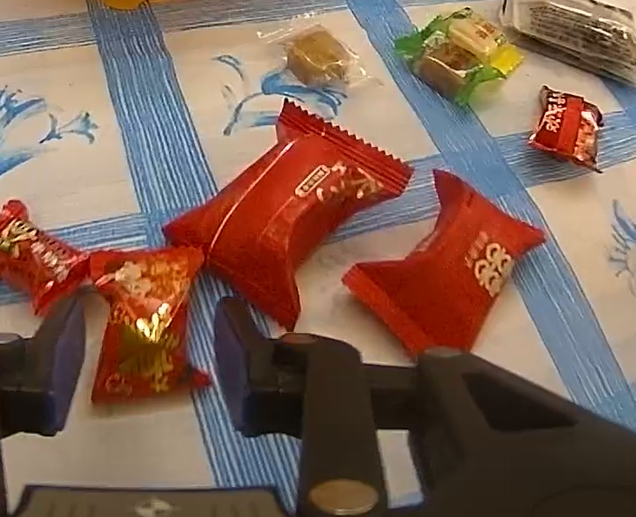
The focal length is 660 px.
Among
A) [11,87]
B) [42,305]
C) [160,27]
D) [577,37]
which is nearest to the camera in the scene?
[42,305]

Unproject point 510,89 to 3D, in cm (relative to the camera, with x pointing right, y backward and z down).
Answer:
(9.1, -28.8, -7.3)

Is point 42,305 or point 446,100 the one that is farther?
point 446,100

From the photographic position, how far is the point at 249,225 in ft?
0.635

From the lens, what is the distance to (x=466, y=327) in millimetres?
205

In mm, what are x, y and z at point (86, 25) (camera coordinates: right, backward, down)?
(-98, -257, -100)

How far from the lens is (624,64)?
0.980 feet

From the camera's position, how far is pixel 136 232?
21.0 cm

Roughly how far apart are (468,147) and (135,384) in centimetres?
16.2

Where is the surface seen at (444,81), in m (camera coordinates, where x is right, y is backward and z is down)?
(0.056, -0.271, -0.073)

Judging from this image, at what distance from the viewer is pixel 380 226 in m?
0.232

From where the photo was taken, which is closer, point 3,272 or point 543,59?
point 3,272

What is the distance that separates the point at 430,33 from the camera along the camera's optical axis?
27.8cm

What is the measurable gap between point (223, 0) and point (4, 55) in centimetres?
10.3

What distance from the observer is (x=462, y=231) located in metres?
0.203

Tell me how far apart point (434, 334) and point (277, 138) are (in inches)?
3.74

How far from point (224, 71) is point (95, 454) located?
0.160 metres

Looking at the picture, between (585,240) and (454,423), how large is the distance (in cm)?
19.2

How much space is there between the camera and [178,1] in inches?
10.88

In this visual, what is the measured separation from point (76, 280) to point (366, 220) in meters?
0.101

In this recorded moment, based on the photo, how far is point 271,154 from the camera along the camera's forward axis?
8.10 inches

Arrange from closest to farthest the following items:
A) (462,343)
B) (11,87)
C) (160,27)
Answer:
(462,343)
(11,87)
(160,27)

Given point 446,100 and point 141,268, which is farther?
point 446,100
